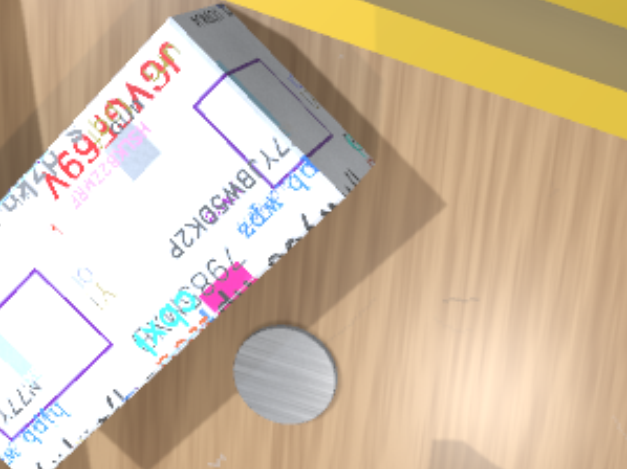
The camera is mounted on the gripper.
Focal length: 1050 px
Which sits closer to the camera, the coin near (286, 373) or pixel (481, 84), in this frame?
Pixel (481, 84)
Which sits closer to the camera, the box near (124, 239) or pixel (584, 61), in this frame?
Pixel (584, 61)
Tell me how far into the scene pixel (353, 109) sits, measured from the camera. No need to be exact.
22 cm
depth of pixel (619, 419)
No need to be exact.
22 cm
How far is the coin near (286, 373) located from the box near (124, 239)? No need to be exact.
5 cm
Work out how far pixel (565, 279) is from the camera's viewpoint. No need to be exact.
22 cm
